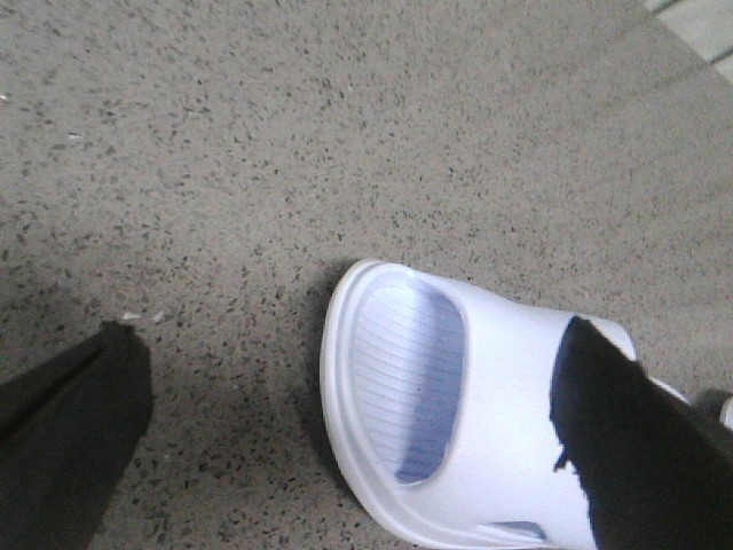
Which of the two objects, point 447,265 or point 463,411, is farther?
point 447,265

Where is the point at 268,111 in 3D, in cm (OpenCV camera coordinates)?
(-4.1, -5.8, 23.6)

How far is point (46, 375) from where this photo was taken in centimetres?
7.4

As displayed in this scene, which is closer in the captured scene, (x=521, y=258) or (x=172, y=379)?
(x=172, y=379)

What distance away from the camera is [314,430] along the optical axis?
0.681 ft

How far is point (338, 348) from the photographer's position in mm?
191

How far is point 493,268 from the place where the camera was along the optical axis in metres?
0.287

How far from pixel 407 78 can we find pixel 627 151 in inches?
7.78

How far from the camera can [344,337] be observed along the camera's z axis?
0.631 ft

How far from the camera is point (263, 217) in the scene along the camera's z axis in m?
0.220

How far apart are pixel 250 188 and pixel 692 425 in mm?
179

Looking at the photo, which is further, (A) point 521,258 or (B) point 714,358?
(B) point 714,358

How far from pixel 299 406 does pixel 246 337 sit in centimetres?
3.2

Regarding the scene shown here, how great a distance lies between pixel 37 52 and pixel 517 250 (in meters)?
0.231

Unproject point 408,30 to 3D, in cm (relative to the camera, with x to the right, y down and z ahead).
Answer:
(2.2, -11.8, 30.3)

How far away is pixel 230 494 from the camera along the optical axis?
0.605 ft

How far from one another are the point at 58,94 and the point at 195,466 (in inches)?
5.15

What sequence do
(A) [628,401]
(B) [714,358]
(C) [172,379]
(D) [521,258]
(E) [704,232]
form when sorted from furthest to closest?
(E) [704,232], (B) [714,358], (D) [521,258], (C) [172,379], (A) [628,401]

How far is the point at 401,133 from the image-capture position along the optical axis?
0.277 meters

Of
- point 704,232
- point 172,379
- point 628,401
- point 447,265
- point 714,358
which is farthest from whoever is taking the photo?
point 704,232

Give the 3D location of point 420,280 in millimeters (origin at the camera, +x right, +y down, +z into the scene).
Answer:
(21, 12, 223)

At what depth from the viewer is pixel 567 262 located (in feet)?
1.062

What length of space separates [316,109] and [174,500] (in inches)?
6.42
